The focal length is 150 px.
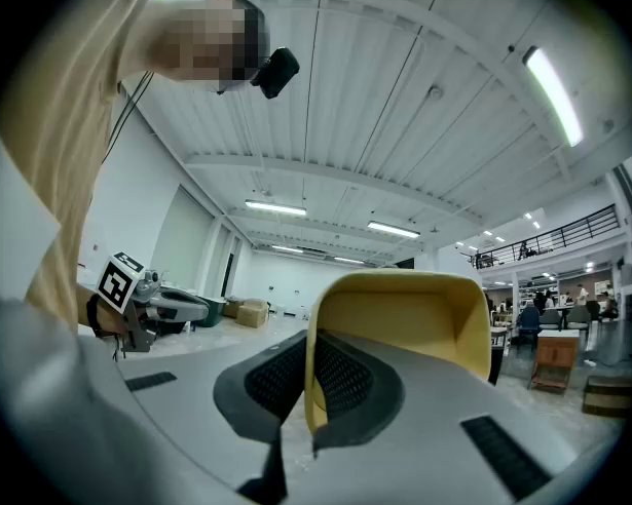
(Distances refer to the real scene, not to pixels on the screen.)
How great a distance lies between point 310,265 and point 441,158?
464.1 centimetres

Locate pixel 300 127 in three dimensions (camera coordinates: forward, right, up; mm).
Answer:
(1605, -194, 1545)

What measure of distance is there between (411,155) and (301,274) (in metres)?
4.584

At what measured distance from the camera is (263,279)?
522.7cm

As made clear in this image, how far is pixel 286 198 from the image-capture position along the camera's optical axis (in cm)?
298.2

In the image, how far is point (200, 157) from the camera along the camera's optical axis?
6.764ft

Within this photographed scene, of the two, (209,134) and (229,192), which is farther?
(229,192)

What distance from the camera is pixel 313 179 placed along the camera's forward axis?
2.377 m

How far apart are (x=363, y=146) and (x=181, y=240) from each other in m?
4.124

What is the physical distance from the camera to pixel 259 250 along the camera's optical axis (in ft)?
17.580

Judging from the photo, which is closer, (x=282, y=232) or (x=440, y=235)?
(x=440, y=235)

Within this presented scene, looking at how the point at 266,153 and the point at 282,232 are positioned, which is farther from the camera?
the point at 282,232

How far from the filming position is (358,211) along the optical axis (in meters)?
3.087

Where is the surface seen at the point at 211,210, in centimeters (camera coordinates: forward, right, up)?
(348.4, -270.0, 107.3)

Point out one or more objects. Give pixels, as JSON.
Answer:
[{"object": "container", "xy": [403, 310]}]

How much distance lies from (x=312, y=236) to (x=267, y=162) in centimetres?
262.9

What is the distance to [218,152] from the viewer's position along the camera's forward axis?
2.049m

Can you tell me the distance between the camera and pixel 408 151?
160.3 centimetres
